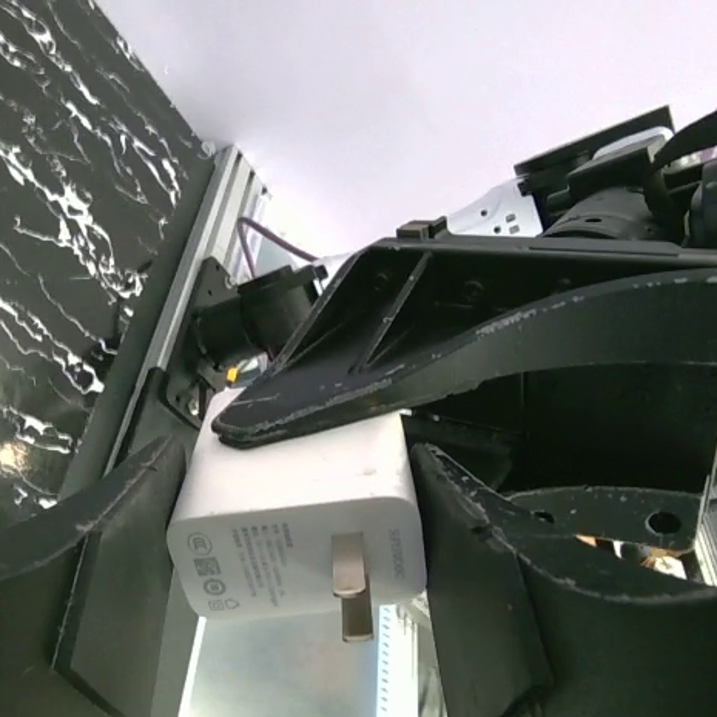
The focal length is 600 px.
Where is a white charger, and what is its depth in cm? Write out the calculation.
Pixel: (302, 525)
Endpoints: (178, 498), (421, 533)
Apparent size = sqrt((421 - 178)**2 + (533 - 498)**2) = 246 px
Actual size ~ 5.3 cm
Distance = focal length * actual size / apparent size = 600 * 5.3 / 246 = 12.9 cm
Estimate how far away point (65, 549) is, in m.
0.096
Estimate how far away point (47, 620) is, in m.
0.091
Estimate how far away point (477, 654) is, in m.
0.103
